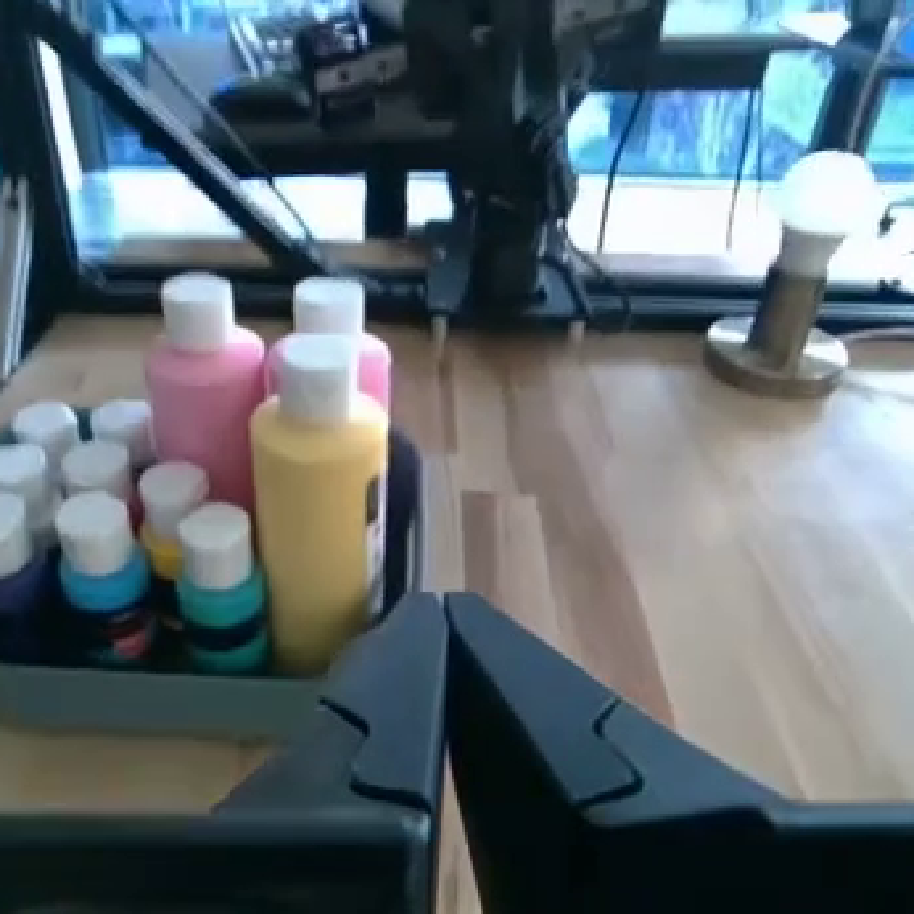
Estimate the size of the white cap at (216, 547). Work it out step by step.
Physical span ≈ 3.3 cm
Opposite edges: (212, 503), (220, 589)
Span in the image = √((220 - 212)² + (589 - 503)²) = 86 px
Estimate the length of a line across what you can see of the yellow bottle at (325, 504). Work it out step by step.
Physical span ≈ 4.6 cm
Opposite edges: (257, 504), (384, 504)
Span in the image = 384 - 257 = 127 px
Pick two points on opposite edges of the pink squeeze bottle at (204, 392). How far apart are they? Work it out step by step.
Physical span ≈ 7.9 cm
Opposite edges: (204, 273), (204, 468)
Span in the image = 468 - 273 = 195 px
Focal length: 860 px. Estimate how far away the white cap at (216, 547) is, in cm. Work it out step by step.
Depth = focal length · physical span / span in the image = 860 · 3.3 / 86 = 33.0 cm
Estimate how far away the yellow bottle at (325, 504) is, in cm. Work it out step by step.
Depth = focal length · physical span / span in the image = 860 · 4.6 / 127 = 31.1 cm
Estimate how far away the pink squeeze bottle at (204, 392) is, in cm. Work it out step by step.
Depth = focal length · physical span / span in the image = 860 · 7.9 / 195 = 34.8 cm
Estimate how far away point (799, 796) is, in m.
0.34
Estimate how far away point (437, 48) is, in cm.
42.4
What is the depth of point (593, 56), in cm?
45.8
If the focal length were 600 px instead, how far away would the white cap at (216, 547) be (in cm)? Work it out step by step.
Depth = focal length · physical span / span in the image = 600 · 3.3 / 86 = 23.0 cm
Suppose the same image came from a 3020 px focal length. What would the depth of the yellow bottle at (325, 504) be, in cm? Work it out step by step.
Depth = focal length · physical span / span in the image = 3020 · 4.6 / 127 = 109.4 cm
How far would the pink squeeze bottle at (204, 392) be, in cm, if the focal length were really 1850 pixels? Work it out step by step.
Depth = focal length · physical span / span in the image = 1850 · 7.9 / 195 = 74.9 cm
